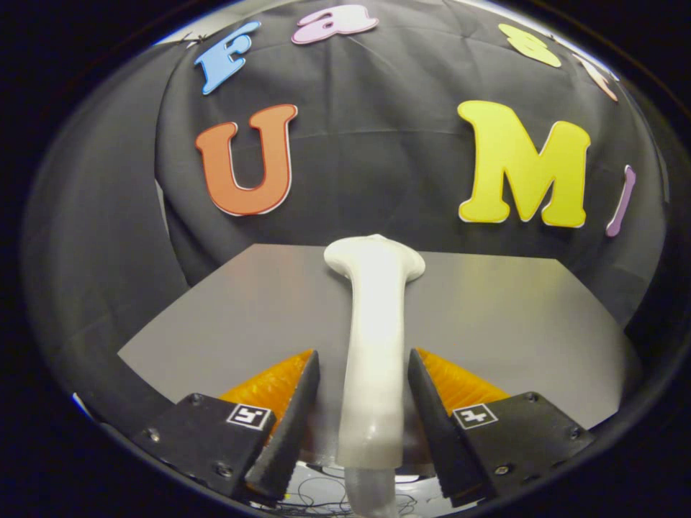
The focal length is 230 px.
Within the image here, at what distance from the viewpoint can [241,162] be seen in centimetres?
44.7

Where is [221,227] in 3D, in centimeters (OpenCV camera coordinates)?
(-32.4, -9.3, 53.5)

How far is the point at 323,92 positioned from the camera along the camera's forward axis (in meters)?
0.34

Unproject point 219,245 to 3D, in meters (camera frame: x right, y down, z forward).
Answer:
(-0.337, -0.041, 0.553)

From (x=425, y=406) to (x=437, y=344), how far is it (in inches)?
2.87

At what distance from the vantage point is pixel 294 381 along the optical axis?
0.11m

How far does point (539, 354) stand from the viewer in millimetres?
114

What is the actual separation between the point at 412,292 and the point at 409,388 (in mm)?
120

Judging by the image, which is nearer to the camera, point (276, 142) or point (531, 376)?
point (531, 376)

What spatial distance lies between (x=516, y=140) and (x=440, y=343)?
1.436ft

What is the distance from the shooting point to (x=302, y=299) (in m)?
0.22

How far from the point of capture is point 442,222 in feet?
1.41

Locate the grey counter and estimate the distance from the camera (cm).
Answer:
[512,316], 16.3 cm

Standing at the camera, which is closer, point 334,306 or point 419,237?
point 334,306

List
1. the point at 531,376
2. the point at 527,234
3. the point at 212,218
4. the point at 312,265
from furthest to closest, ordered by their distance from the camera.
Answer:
the point at 212,218
the point at 527,234
the point at 312,265
the point at 531,376

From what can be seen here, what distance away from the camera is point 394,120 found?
0.35m

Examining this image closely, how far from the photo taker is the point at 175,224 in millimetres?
533

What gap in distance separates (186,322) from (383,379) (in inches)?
7.53
